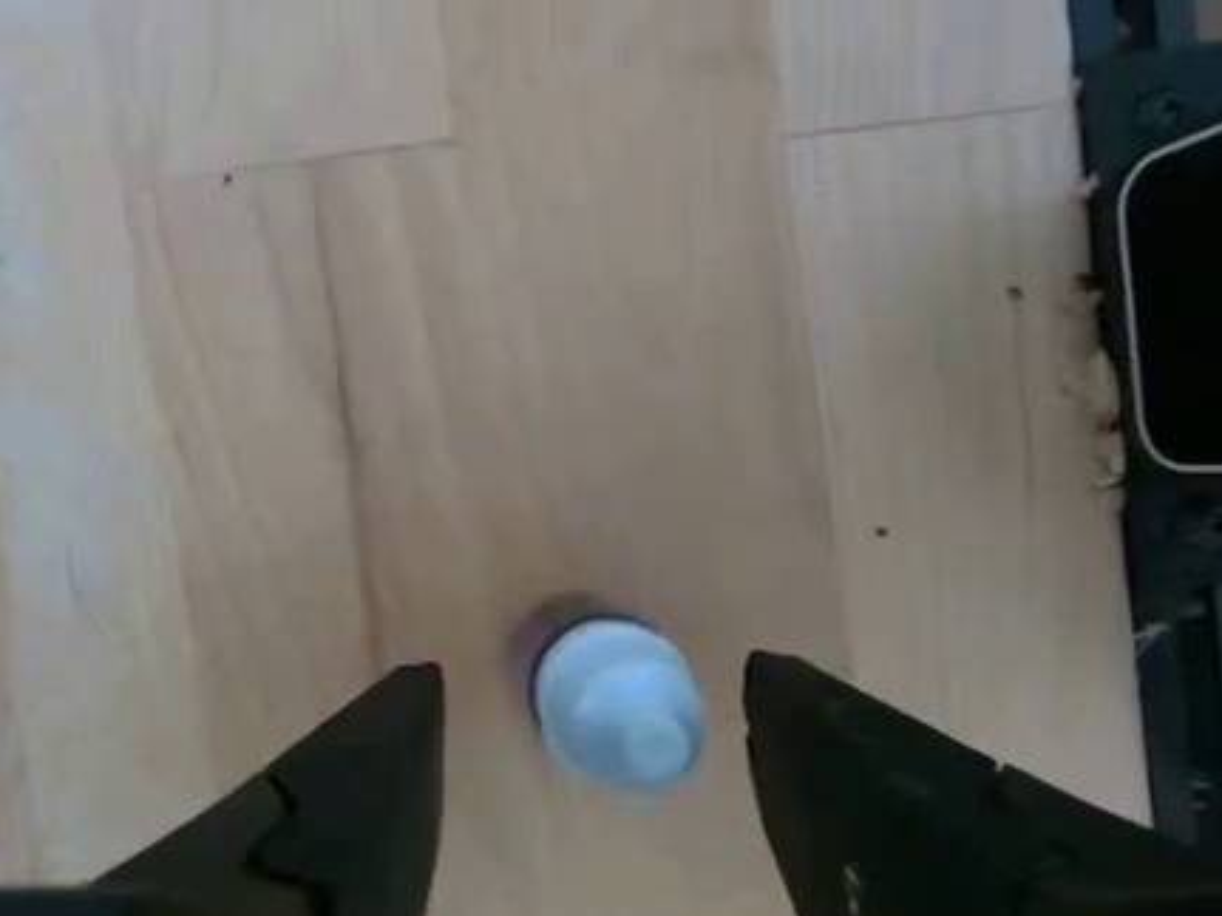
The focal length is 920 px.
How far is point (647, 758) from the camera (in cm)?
9.2
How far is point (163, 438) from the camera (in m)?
0.127
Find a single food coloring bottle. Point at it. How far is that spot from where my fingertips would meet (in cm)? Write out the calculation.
Where the fingertips would meet: pixel (588, 681), depth ≈ 11.0 cm
Single food coloring bottle: pixel (611, 699), depth ≈ 9.3 cm
Ahead = object depth - fingertip depth = 9.3 - 11.0 = -1.7 cm
Right of the fingertips ≈ 0.1 cm
Down from the fingertips ≈ -0.1 cm
Distance = sqrt(ahead^2 + right^2 + down^2) = sqrt((-1.7)^2 + 0.1^2 + (-0.1)^2) = 1.7 cm
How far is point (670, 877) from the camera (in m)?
0.135
